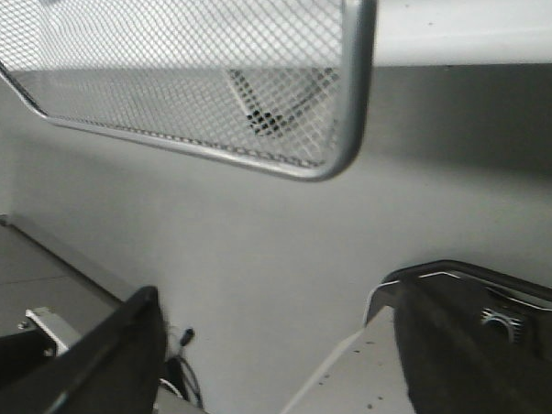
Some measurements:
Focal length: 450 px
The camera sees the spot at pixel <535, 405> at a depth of 0.062 m.
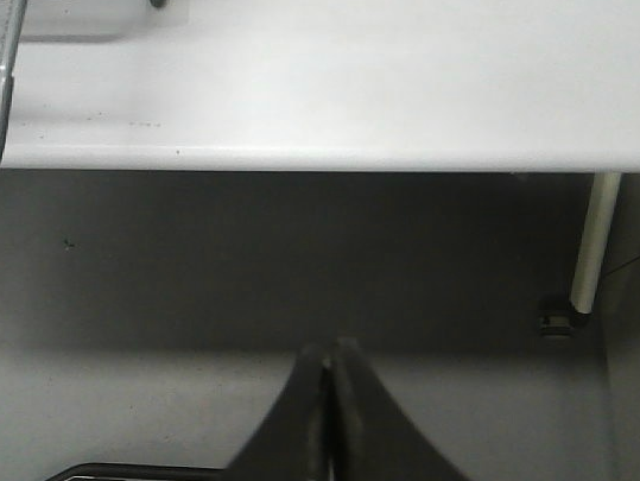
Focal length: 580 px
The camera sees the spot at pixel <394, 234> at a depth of 1.105 m.
